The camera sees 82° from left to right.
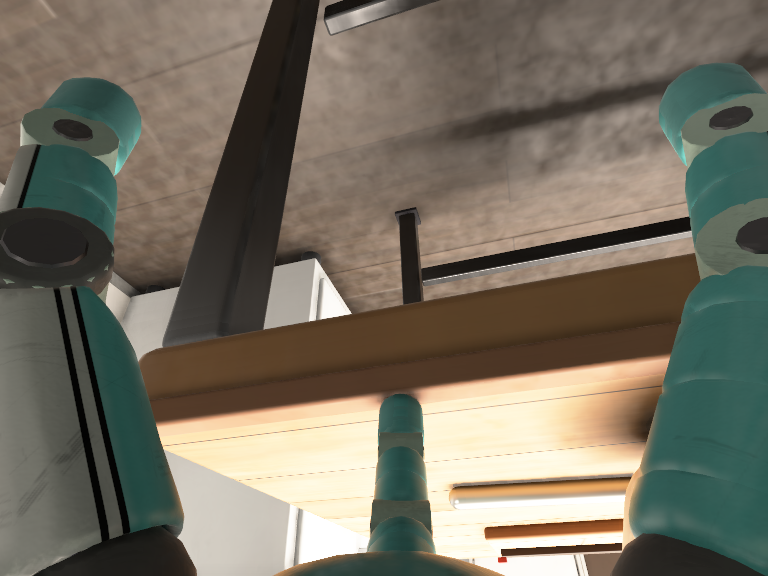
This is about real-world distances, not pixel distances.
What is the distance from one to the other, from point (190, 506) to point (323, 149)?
834mm

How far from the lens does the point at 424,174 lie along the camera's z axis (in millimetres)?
1098

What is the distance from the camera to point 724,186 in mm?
75

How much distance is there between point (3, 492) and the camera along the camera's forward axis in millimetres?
47

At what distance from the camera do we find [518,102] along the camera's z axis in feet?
3.110

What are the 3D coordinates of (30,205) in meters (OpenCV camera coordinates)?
(-0.057, -0.013, 0.072)

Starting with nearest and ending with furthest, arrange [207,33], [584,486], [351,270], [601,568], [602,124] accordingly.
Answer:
1. [584,486]
2. [207,33]
3. [602,124]
4. [351,270]
5. [601,568]

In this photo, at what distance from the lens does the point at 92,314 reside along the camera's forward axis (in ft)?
0.207

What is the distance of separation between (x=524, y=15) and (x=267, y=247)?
75.5 centimetres

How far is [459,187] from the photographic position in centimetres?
113.3

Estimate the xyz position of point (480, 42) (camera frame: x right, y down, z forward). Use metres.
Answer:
(0.184, -0.467, 0.848)

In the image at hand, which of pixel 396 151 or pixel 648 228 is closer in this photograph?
pixel 648 228

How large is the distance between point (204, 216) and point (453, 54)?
726 mm

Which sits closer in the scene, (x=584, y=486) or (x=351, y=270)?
(x=584, y=486)

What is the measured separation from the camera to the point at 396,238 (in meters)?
1.282

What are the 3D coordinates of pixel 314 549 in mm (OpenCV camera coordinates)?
(-142, 532, 907)

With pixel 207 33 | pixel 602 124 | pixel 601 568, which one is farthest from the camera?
pixel 601 568

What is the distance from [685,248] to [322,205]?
1082 millimetres

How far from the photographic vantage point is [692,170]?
85mm

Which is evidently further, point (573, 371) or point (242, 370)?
point (242, 370)

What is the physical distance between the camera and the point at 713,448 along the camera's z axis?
0.050m

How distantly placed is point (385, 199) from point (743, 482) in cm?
114.4

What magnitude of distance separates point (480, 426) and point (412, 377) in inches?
2.52
